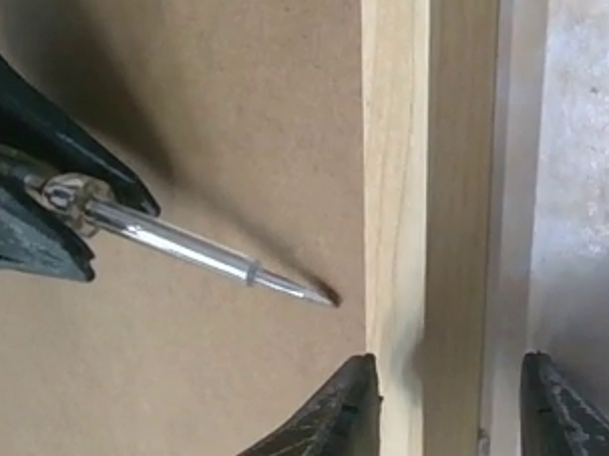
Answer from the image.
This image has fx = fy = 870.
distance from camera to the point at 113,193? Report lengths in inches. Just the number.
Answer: 8.5
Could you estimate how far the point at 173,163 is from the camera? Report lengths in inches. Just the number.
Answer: 9.0
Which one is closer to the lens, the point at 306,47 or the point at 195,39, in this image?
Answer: point at 306,47
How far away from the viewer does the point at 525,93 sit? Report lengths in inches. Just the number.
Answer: 5.2
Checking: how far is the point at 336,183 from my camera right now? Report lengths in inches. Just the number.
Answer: 6.8
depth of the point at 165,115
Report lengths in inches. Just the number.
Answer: 8.8
